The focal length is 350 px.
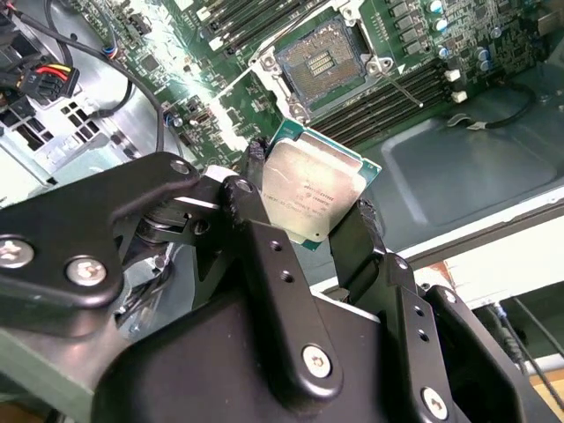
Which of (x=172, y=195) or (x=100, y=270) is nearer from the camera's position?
(x=100, y=270)

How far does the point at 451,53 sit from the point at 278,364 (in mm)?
301

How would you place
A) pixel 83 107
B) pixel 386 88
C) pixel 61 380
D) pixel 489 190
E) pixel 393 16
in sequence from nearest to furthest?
pixel 61 380 < pixel 489 190 < pixel 393 16 < pixel 386 88 < pixel 83 107

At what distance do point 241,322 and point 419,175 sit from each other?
235 mm

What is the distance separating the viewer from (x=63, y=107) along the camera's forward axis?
0.979 feet

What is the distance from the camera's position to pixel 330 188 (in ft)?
0.476

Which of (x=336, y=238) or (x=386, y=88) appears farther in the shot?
(x=386, y=88)

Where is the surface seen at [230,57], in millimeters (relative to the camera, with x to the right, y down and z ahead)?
(-41, -125, 284)

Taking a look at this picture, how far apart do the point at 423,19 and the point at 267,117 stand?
0.477ft

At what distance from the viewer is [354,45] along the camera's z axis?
0.902 feet

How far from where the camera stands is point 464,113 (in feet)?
0.958

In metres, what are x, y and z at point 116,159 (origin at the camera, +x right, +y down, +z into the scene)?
(-0.119, -0.036, 0.252)

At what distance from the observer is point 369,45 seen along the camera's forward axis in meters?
0.272

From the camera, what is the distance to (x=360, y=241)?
0.449ft

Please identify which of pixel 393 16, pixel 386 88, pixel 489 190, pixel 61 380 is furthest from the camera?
pixel 386 88

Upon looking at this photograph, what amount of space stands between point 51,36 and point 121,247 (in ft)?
0.835

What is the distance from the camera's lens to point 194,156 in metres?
0.353

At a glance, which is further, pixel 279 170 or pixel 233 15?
pixel 233 15

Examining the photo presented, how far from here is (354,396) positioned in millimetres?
69

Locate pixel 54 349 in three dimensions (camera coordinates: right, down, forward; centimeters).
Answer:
(-3.7, 2.3, 5.7)

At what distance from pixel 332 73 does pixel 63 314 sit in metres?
0.277

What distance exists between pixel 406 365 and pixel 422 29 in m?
0.274

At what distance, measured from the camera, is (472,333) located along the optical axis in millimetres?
99
